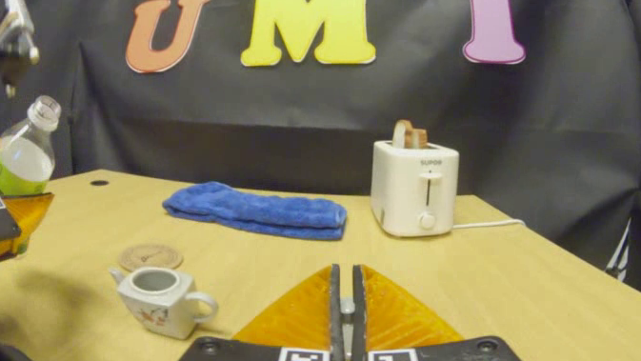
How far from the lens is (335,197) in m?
0.731

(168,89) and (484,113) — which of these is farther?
(168,89)

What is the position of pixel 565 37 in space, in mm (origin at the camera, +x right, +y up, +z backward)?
(581, 362, -483)

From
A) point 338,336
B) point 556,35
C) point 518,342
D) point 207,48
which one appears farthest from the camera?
point 207,48

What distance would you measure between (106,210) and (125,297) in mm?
436

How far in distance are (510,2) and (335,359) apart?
79.9cm

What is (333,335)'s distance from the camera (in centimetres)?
9.4

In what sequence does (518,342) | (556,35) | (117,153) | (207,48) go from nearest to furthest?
(518,342) → (556,35) → (207,48) → (117,153)

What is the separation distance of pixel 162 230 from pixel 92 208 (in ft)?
0.712

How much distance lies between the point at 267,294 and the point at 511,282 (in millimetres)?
292

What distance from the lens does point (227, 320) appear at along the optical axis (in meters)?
0.269

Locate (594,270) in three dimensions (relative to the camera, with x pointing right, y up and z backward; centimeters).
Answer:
(36.6, -16.5, -28.3)

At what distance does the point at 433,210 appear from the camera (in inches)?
18.65

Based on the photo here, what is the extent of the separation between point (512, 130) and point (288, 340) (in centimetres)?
71.0

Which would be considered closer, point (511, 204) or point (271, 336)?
point (271, 336)

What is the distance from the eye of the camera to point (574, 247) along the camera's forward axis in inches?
23.42

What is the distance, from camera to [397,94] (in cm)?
65.4

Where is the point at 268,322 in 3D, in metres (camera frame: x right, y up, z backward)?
(-0.020, -0.061, -0.103)

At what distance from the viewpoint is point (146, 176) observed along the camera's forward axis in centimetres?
86.0

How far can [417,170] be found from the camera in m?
0.459

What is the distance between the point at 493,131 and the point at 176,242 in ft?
2.271

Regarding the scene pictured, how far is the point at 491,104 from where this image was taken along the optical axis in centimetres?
60.3

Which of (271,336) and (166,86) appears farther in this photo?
(166,86)
